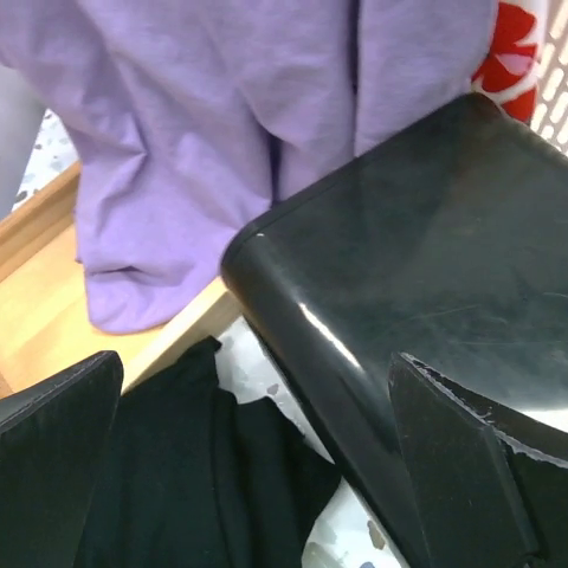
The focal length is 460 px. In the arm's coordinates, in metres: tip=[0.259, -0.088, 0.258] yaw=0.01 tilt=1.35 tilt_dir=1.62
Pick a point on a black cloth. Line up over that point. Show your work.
Black cloth: at (213, 482)
Going straight down, the gripper lands at: (311, 461)
Gap right in the image ≈ -0.060 m
Gap up in the image ≈ -0.016 m
Image right, in the arm's axes = (cos(yaw), sin(yaw)) = (cos(0.01), sin(0.01)) = (1.000, 0.010)
Image up, in the arm's axes = (-sin(yaw), cos(yaw)) = (-0.010, 1.000)
Move = gap right × image right + gap up × image up = -0.060 × (1.000, 0.010) + (-0.016) × (-0.010, 1.000) = (-0.060, -0.017) m
Goal = tip + move = (0.259, -0.088) + (-0.060, -0.017) = (0.199, -0.105) m
Distance to move = √((-0.060)² + (-0.017)²) = 0.062 m
Lined up before moving (within 0.02 m)? 0.062 ≥ 0.02, so no
